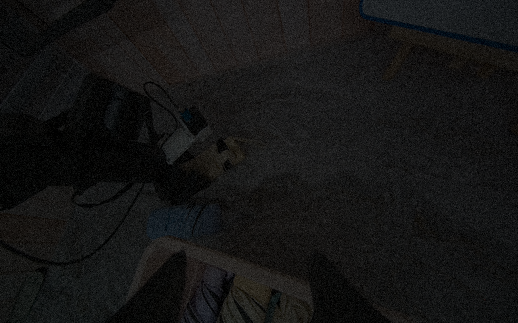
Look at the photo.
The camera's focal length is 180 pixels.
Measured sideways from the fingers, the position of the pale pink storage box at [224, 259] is 3 centimetres to the left.
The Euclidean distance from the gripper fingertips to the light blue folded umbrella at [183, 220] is 29 centimetres.
